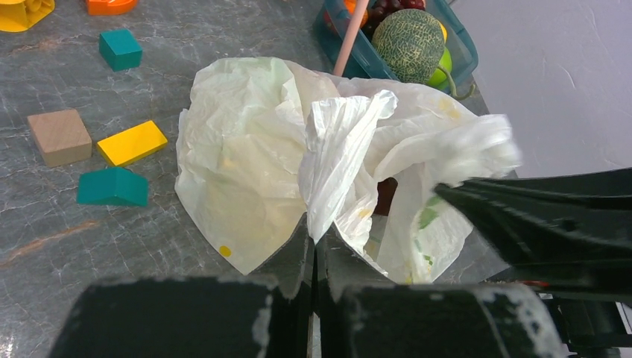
[request] Moving the bag @ (x=296, y=133) toward the teal block @ (x=110, y=186): is that a move to the left or to the right in this view?
[A] left
[B] right
[reply] [A] left
[request] Versus the small yellow block @ (x=126, y=147), is the bag @ (x=296, y=133) further right or further left in the image?
[A] left
[B] right
[reply] [B] right
[request] Is the teal block @ (x=110, y=186) over 1.5 centimetres across?
[A] No
[B] Yes
[reply] [B] Yes
[request] Pretend the robot grabs the bag @ (x=296, y=133) and brings it to the plain wooden cube @ (x=58, y=128). Does the gripper carry it left or right in the frame?
[A] right
[B] left
[reply] [B] left
[request] Does the width of the small yellow block @ (x=126, y=147) fall short of 1.4 centimetres?
[A] No
[B] Yes
[reply] [A] No
[request] The teal block @ (x=110, y=186) stays where it is. Does the plain wooden cube @ (x=58, y=128) need to move up or down in the image to get there?
[A] down
[B] up
[reply] [A] down
